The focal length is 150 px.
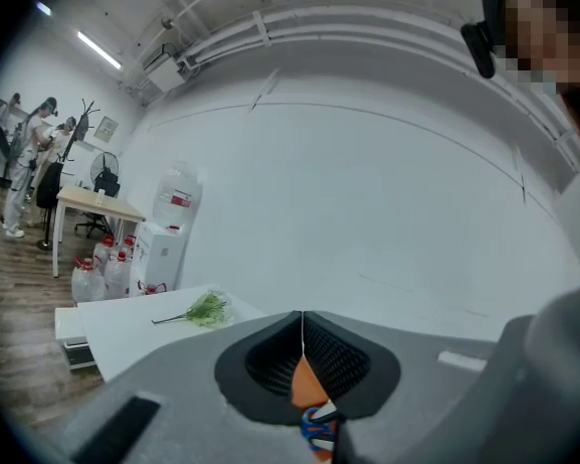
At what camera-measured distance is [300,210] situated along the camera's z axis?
88.3cm

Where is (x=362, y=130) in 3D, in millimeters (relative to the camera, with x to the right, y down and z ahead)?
(480, -701, 864)

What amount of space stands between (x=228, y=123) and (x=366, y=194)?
140.0 centimetres

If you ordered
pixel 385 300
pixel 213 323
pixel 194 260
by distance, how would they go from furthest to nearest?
pixel 194 260
pixel 385 300
pixel 213 323

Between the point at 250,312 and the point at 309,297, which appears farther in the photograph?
the point at 309,297

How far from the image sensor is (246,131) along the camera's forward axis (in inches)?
45.25

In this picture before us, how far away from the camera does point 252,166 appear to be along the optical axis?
3.435ft

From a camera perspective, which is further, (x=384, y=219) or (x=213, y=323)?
(x=384, y=219)

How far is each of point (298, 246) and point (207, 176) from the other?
3.201 ft

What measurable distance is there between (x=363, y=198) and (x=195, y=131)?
1869 millimetres

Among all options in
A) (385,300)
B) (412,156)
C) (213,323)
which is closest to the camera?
(213,323)

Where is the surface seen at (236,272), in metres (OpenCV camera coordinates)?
(-0.343, 0.255, 0.933)

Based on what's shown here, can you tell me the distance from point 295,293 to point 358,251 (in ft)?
1.366

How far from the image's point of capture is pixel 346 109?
931 millimetres

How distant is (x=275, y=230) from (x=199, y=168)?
99.0 centimetres

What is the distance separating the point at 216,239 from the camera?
102.6 cm

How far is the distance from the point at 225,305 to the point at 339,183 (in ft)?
2.717

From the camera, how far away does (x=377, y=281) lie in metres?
0.693

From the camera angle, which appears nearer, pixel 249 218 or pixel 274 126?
pixel 249 218

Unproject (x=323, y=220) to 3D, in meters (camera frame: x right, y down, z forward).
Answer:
(0.185, -0.063, 0.833)

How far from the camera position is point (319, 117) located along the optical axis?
3.206ft

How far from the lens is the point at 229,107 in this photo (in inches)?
52.04

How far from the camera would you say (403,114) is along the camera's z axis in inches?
31.44
